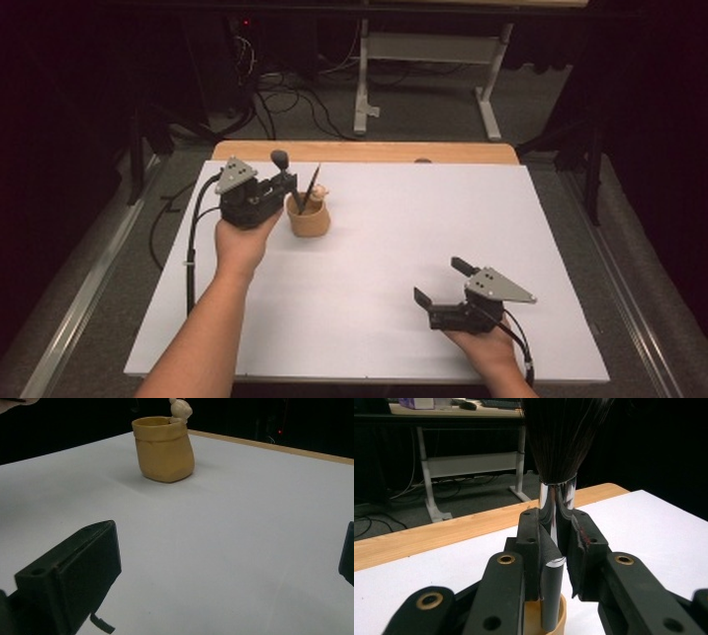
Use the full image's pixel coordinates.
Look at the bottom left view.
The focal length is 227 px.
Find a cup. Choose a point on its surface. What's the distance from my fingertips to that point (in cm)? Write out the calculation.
Where the fingertips would meet: at (228, 536), depth ≈ 11.2 cm
Cup: at (162, 448), depth ≈ 30.2 cm
Ahead = object depth − fingertip depth = 30.2 − 11.2 = 19.0 cm
Right of the fingertips ≈ -7.3 cm
Down from the fingertips ≈ -10.6 cm
Straight-line distance = √(ahead² + right² + down²) = √(19.0² + (-7.3)² + (-10.6)²) = 22.9 cm
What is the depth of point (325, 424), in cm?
148.8
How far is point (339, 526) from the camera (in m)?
0.230
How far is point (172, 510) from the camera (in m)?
0.269
